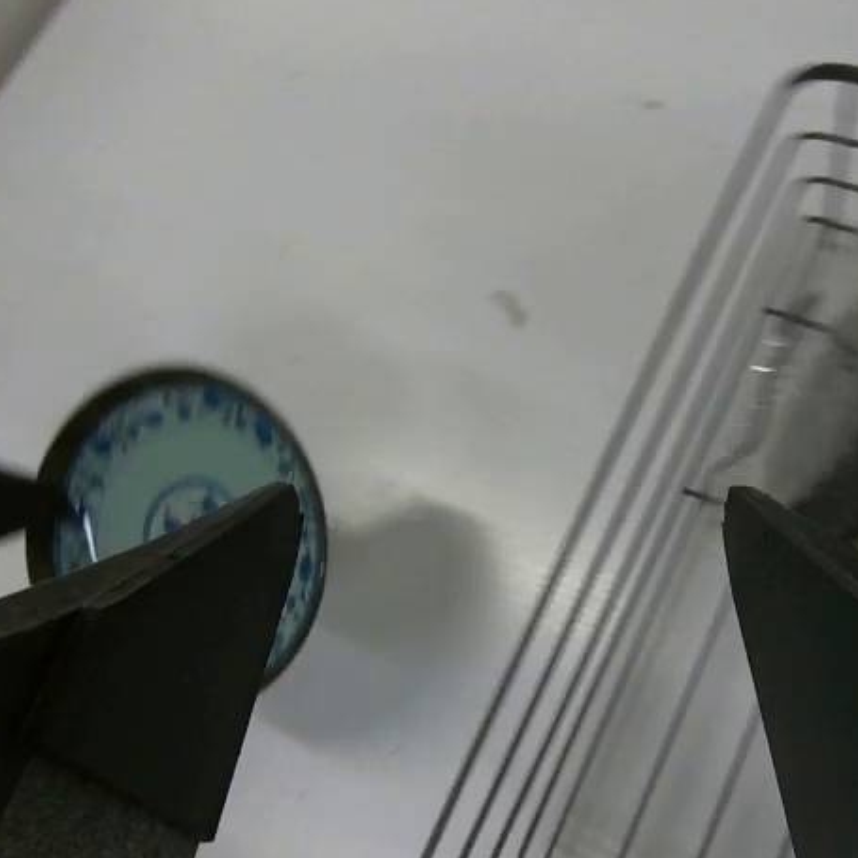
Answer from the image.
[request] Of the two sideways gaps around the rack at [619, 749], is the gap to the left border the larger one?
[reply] Yes.
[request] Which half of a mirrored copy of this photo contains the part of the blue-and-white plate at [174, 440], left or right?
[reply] Right.
